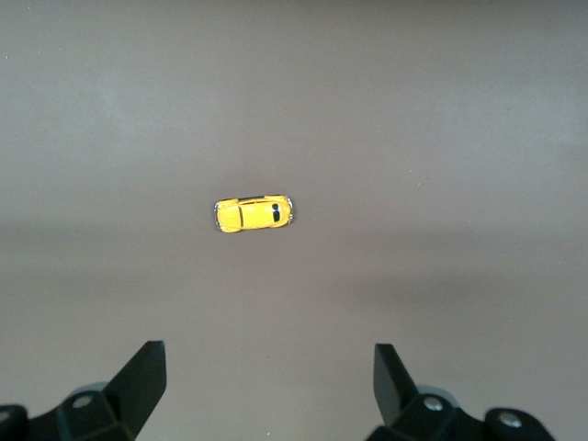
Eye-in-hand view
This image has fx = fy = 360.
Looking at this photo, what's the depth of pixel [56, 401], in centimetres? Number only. 57.8
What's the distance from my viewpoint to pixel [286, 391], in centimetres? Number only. 57.8
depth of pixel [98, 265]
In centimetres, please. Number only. 54.0
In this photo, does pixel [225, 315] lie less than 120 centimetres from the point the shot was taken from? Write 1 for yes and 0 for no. 1
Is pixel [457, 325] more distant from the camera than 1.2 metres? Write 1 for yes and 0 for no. 0
